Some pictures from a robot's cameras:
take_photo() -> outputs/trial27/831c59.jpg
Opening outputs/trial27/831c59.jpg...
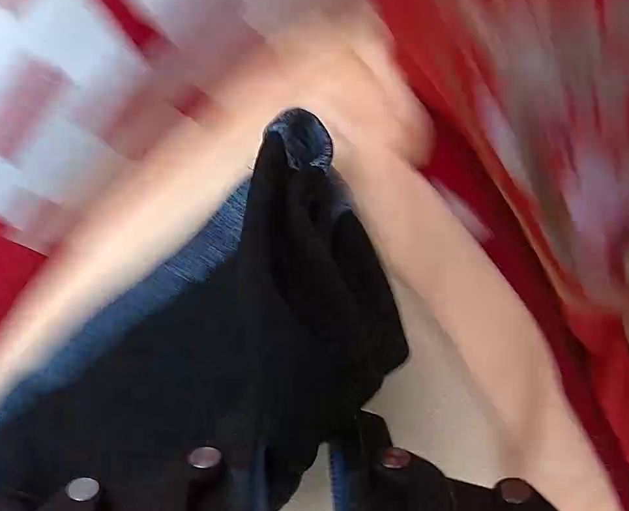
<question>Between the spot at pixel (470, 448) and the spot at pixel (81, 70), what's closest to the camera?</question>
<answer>The spot at pixel (470, 448) is closest.</answer>
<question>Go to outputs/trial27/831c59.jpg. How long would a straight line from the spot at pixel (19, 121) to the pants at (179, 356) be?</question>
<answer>About 18.4 cm apart.</answer>
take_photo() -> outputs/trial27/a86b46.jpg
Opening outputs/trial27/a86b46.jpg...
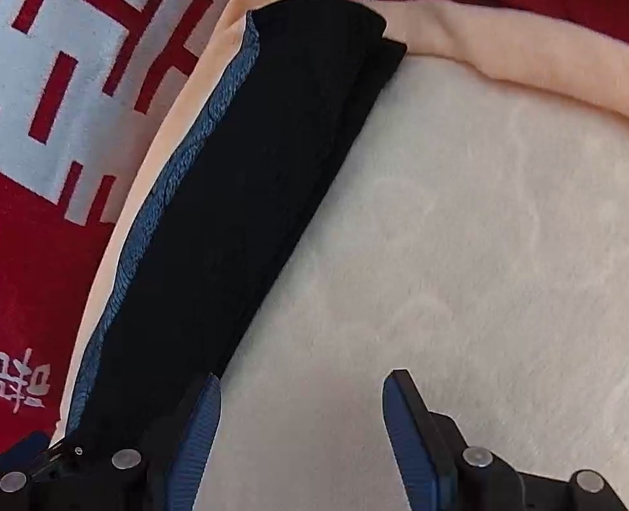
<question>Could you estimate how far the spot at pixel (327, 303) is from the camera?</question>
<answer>About 19.9 cm.</answer>
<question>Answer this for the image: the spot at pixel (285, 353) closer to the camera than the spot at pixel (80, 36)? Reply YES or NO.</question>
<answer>YES</answer>
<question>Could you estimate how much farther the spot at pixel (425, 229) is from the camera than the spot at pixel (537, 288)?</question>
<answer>About 3.5 cm further away.</answer>
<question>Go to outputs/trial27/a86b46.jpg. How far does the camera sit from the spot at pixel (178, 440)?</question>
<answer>The camera is 8.2 cm from the spot at pixel (178, 440).</answer>
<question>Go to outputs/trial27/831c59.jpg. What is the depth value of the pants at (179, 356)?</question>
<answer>About 18.0 cm.</answer>
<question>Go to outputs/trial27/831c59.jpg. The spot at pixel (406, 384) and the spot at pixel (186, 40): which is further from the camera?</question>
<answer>Farther: the spot at pixel (186, 40)</answer>
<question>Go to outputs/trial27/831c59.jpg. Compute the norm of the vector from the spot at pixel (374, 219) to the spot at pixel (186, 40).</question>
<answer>Straight line: 15.2 cm.</answer>
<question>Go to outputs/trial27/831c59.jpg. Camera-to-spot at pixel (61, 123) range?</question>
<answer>20.9 cm.</answer>
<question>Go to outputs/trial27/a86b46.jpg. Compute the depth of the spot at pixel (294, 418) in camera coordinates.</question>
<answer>Roughly 19.0 cm from the viewpoint.</answer>
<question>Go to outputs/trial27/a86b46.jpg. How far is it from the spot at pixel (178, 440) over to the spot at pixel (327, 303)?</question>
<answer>12.5 cm or so.</answer>
